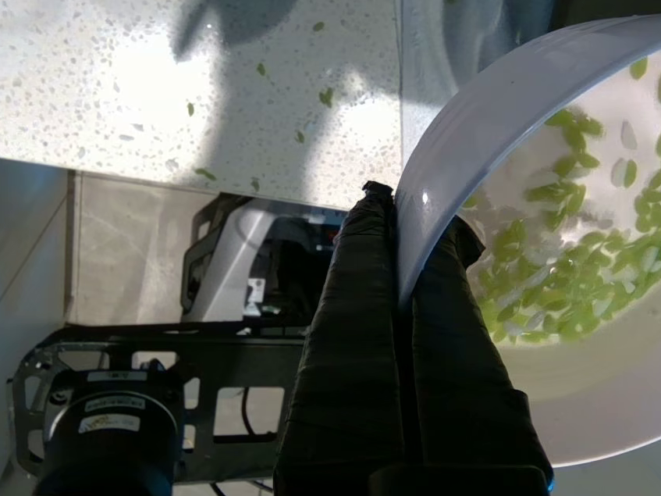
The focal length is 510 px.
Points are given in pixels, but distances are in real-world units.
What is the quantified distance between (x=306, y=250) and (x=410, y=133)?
2.871 feet

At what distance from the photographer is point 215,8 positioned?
321 millimetres

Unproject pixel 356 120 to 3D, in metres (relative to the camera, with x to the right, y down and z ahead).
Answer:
(0.019, -0.094, 0.373)

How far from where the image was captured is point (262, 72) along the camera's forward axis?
0.34 meters

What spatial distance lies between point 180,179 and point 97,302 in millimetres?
1227

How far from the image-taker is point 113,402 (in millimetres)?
371

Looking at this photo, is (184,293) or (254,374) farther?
(184,293)

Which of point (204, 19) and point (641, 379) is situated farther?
point (204, 19)

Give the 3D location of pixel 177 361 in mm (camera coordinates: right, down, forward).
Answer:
(-122, 90, 407)

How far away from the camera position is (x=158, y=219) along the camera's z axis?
136.9 cm

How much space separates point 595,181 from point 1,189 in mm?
793

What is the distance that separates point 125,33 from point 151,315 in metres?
1.27

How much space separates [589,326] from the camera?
185mm

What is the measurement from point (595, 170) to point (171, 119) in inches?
10.97

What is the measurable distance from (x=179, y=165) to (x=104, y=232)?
1102 millimetres

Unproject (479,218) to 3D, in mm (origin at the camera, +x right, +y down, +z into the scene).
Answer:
(48, -10, 162)

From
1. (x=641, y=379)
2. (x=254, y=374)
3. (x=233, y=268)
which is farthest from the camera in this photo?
(x=233, y=268)

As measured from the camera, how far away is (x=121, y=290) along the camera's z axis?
1.45 meters

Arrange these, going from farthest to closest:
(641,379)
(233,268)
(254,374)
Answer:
(233,268) > (254,374) > (641,379)

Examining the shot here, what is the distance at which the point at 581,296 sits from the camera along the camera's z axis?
0.17 m

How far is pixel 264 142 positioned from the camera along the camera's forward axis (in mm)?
368

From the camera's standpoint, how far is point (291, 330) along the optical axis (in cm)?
45.5

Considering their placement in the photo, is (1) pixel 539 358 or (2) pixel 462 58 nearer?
(1) pixel 539 358
